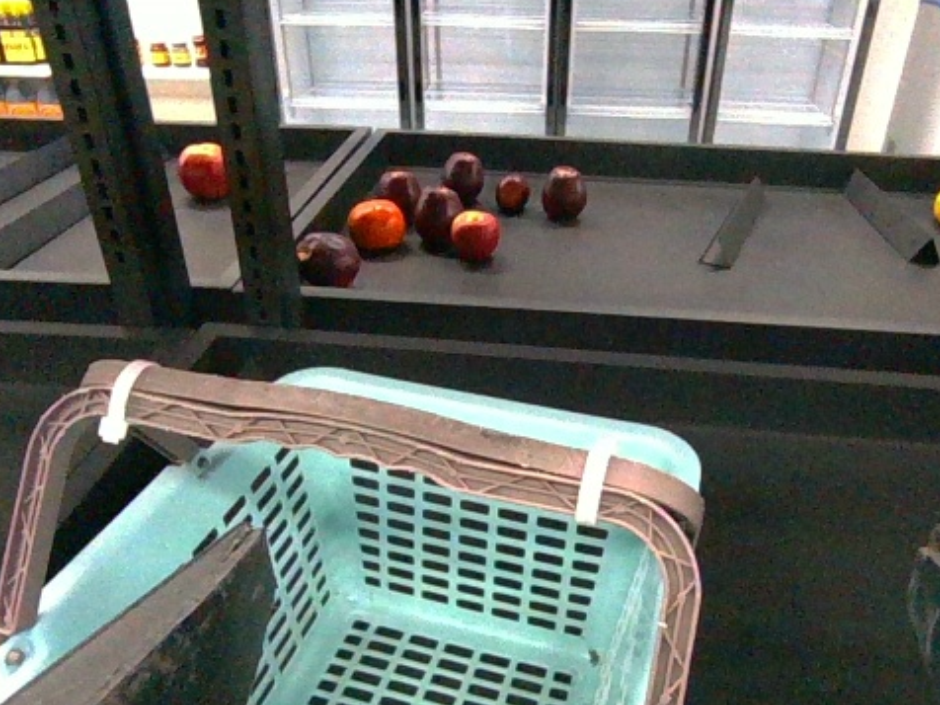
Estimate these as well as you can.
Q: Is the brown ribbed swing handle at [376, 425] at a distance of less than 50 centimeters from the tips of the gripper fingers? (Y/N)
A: Y
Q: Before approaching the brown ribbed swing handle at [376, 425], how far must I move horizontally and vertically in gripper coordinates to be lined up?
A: 6.3 centimeters to the left / 9.9 centimeters down
